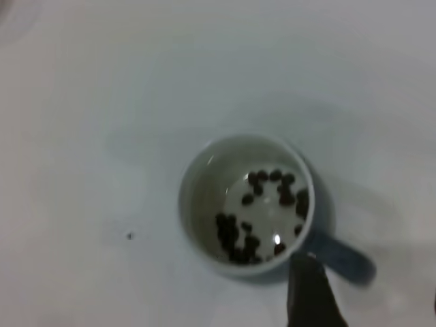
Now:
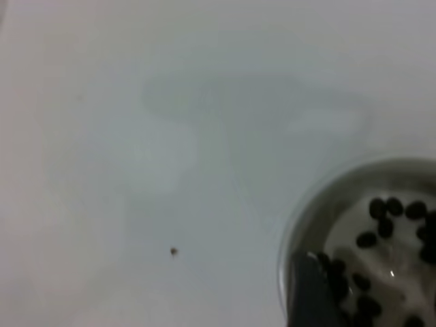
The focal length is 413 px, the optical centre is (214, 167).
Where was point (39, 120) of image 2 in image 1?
[19, 155]
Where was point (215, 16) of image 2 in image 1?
[146, 66]
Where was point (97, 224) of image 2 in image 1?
[73, 226]
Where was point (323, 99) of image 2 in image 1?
[225, 115]
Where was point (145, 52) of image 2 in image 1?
[97, 96]
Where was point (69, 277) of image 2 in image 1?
[55, 269]
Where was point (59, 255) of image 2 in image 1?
[45, 254]
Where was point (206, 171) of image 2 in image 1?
[150, 175]
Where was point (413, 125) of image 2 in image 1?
[282, 126]
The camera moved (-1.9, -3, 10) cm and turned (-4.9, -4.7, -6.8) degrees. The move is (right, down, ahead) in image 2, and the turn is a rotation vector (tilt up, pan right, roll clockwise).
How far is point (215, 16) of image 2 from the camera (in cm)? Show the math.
In image 1: (146, 66)
Lens distortion: small
With the camera's turn undone = (146, 66) rotated by (4.9, 4.7, 6.8) degrees = (194, 23)
Shift in x = 194 - 215 = -21 px
Pixels from centre = 194 - 214 = -20 px
Depth = (focal length * move right - pixels from centre * move ahead) / shift = (413 * (-1.9) - (-20) * 10) / (-21) = (-784.7 - (-200)) / (-21) = -584.7 / (-21) = 27.8 cm
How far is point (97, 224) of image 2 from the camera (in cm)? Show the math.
In image 1: (73, 226)
Lens distortion: small
With the camera's turn undone = (73, 226) rotated by (4.9, 4.7, 6.8) degrees = (107, 175)
Shift in y = 175 - 224 = -49 px
Pixels from centre = 175 - 167 = 8 px
Depth = (focal length * move down - pixels from centre * move ahead) / shift = (413 * (-3) - 8 * 10) / (-49) = (-1239 - 80) / (-49) = -1319 / (-49) = 26.9 cm
